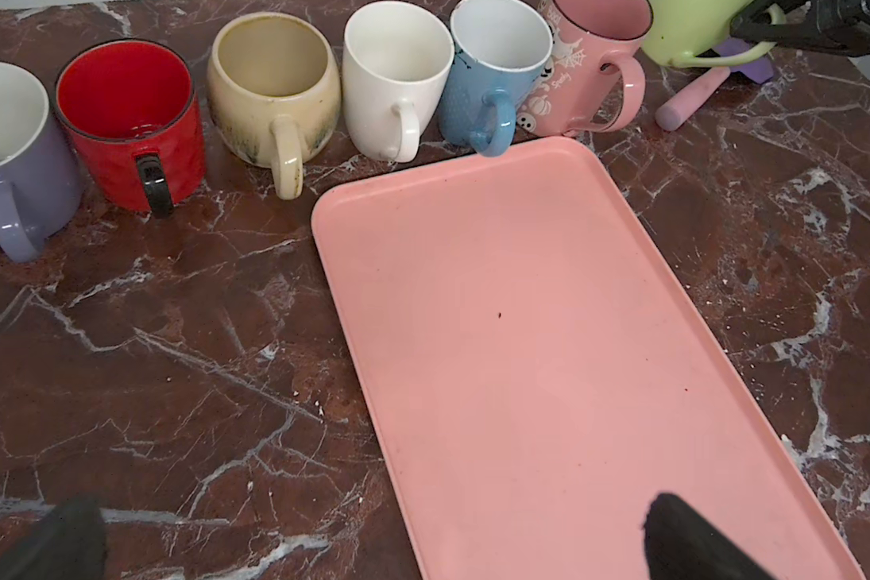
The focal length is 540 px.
In the gripper's camera frame, the direction toward the pink mug located at <588, 54> is up.
Compared with the fingertips, the pink mug located at <588, 54> sits off to the side by 167mm right.
